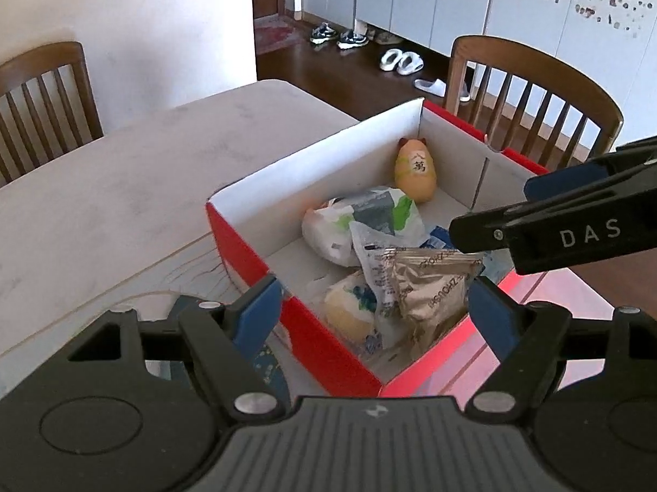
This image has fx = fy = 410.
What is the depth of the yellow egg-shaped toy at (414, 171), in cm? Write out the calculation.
Actual span ≈ 4.9 cm
Endpoints: (393, 171), (436, 172)
Span in pixels = √((436 − 393)² + (172 − 171)²) = 43 px
Distance from the camera = focal length × actual span / span in pixels = 410 × 4.9 / 43 = 46.7 cm
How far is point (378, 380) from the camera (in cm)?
21.7
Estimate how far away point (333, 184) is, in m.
0.44
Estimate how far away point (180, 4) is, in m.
1.09
